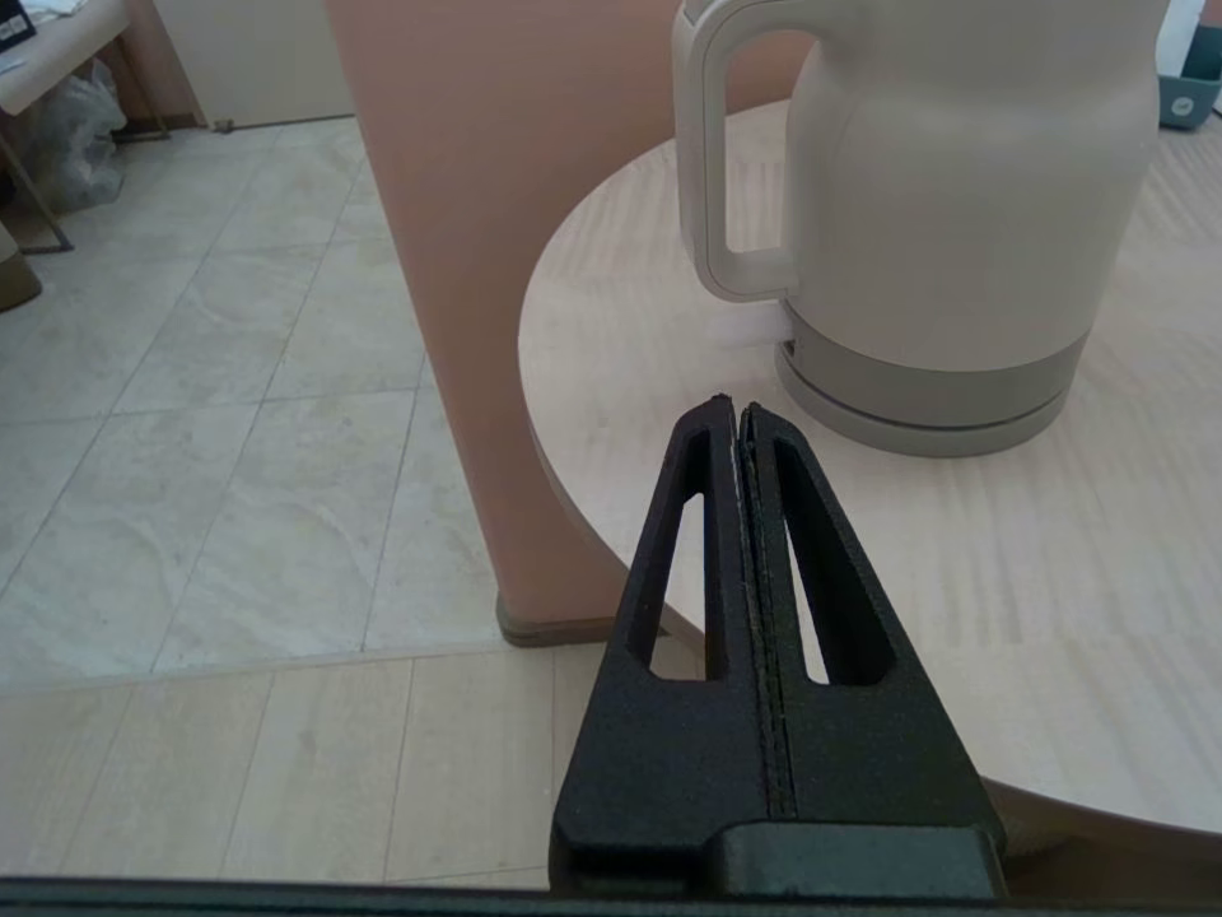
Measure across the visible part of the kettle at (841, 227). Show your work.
Physical size ≈ 17.1 cm
Endpoints: (681, 227), (1124, 227)
Size in the image = 1124 - 681 = 443 px
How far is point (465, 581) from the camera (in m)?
1.299
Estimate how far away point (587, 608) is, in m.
1.202
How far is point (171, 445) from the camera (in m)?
1.550
